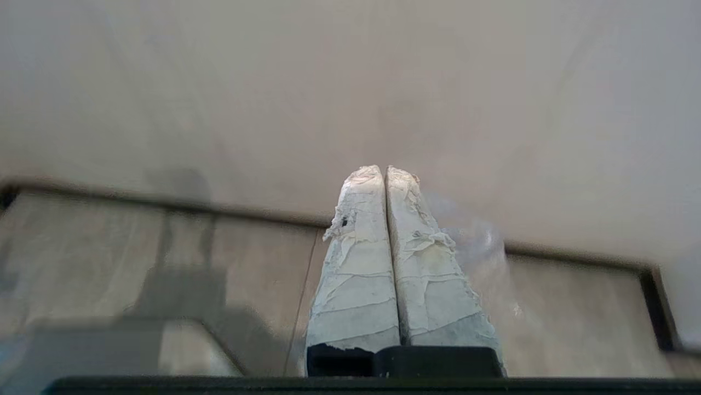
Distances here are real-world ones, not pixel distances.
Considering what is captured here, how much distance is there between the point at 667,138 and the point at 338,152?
522mm

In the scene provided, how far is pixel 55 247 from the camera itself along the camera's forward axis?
0.862 metres

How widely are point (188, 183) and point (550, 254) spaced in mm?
889

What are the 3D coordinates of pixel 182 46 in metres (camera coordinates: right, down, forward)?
(-0.246, -0.219, 0.510)

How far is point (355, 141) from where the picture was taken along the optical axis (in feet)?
2.052

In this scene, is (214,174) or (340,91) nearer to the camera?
(340,91)

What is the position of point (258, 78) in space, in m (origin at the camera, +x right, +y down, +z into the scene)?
(-0.142, -0.183, 0.539)

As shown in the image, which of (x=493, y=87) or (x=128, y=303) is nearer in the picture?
(x=493, y=87)

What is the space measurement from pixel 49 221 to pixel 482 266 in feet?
3.442

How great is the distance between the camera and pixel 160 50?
0.521 meters

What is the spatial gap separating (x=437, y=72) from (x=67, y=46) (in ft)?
1.851

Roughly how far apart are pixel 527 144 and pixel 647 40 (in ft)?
0.655

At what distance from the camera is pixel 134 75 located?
1.867 ft

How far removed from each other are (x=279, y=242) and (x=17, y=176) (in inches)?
28.13

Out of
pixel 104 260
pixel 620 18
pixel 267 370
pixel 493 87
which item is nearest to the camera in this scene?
pixel 620 18

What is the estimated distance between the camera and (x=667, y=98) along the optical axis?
18.82 inches

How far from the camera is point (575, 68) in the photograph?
460mm

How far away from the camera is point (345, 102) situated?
55.7 centimetres

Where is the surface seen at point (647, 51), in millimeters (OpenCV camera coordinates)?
(365, -180, 429)

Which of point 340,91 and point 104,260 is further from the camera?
point 104,260

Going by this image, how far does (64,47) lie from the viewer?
54.1 centimetres

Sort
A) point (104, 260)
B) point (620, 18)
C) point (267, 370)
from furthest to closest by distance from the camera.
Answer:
point (104, 260)
point (267, 370)
point (620, 18)

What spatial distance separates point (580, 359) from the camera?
2.441 feet
